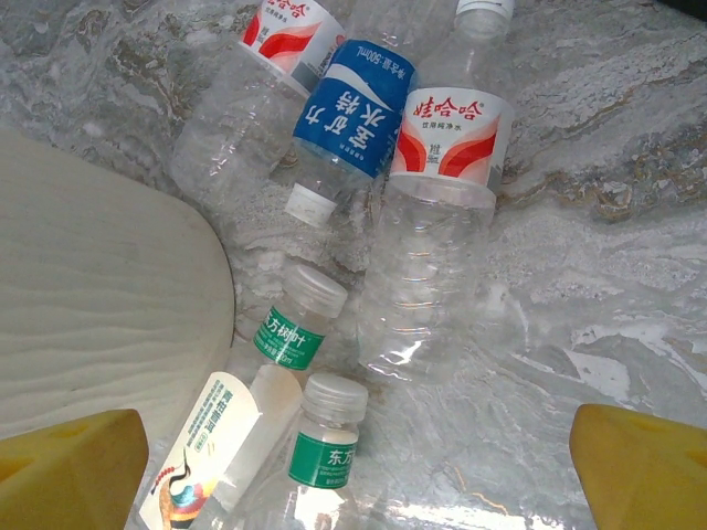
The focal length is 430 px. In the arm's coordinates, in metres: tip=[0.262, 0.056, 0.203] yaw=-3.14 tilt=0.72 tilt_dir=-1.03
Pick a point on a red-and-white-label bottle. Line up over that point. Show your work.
Red-and-white-label bottle: at (447, 144)
Going straight down, the gripper lands at: (486, 366)
Offset right in the image ≈ -0.002 m
Offset up in the image ≈ 0.117 m
Image right, in the arm's axes = (cos(yaw), sin(yaw)) = (cos(-3.14), sin(-3.14)) = (-1.000, -0.002)
Image up, in the arm's axes = (-sin(yaw), cos(yaw)) = (0.002, -1.000)
Move = offset right × image right + offset up × image up = -0.002 × (-1.000, -0.002) + 0.117 × (0.002, -1.000) = (0.002, -0.117) m
Target = tip + move = (0.262, 0.056) + (0.002, -0.117) = (0.264, -0.061) m
Distance to move = √(0.002² + (-0.117)²) = 0.117 m
Already lined up (within 0.02 m)? 0.117 ≥ 0.02, so no
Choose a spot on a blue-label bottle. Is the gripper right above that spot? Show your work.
Blue-label bottle: at (348, 116)
Going straight down, the gripper lands at: (486, 366)
Offset right in the image ≈ -0.060 m
Offset up in the image ≈ 0.147 m
Image right, in the arm's axes = (cos(yaw), sin(yaw)) = (cos(-3.14), sin(-3.14)) = (-1.000, -0.002)
Image up, in the arm's axes = (-sin(yaw), cos(yaw)) = (0.002, -1.000)
Move = offset right × image right + offset up × image up = -0.060 × (-1.000, -0.002) + 0.147 × (0.002, -1.000) = (0.060, -0.147) m
Target = tip + move = (0.262, 0.056) + (0.060, -0.147) = (0.322, -0.091) m
Distance to move = √(0.060² + (-0.147)²) = 0.159 m
Lined up (within 0.02 m)? 0.159 ≥ 0.02, so no
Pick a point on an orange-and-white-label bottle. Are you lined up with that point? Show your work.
Orange-and-white-label bottle: at (211, 442)
Going straight down, the gripper lands at: (486, 366)
Offset right in the image ≈ -0.158 m
Offset up in the image ≈ -0.044 m
Image right, in the arm's axes = (cos(yaw), sin(yaw)) = (cos(-3.14), sin(-3.14)) = (-1.000, -0.002)
Image up, in the arm's axes = (-sin(yaw), cos(yaw)) = (0.002, -1.000)
Move = offset right × image right + offset up × image up = -0.158 × (-1.000, -0.002) + (-0.044) × (0.002, -1.000) = (0.158, 0.044) m
Target = tip + move = (0.262, 0.056) + (0.158, 0.044) = (0.420, 0.100) m
Distance to move = √(0.158² + 0.044²) = 0.164 m
Lined up (within 0.02 m)? 0.164 ≥ 0.02, so no
